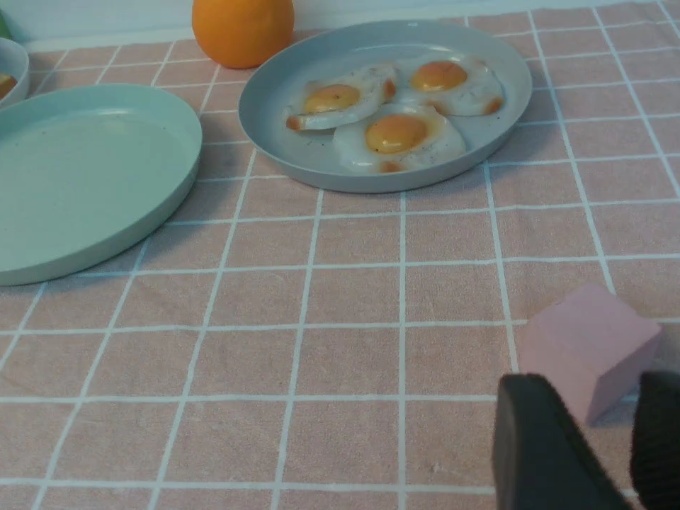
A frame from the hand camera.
The point at x=336, y=287 or the pink block located at x=586, y=340, which one's closer? The pink block located at x=586, y=340
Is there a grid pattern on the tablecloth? Yes, there is.
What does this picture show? A dark gripper is beside a pink block on a checked tablecloth, with a plate of fried eggs, an empty green plate and an orange further back.
Tell me the distance from the viewpoint to the eggs located at x=394, y=135. Use centimetres. Say it as you would aloud. Thirty-nine centimetres
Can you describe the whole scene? A table is covered with a pinkish-brown cloth patterned with a grid of pale lines. Toward the back are a grey-blue plate holding three fried eggs, a round orange object and an empty pale green plate, with part of a bowl at the left edge. In the lower right, two dark gripper fingers are near a pink block.
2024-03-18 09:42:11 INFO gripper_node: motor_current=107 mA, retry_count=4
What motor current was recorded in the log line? The recorded motor current was 107 mA.
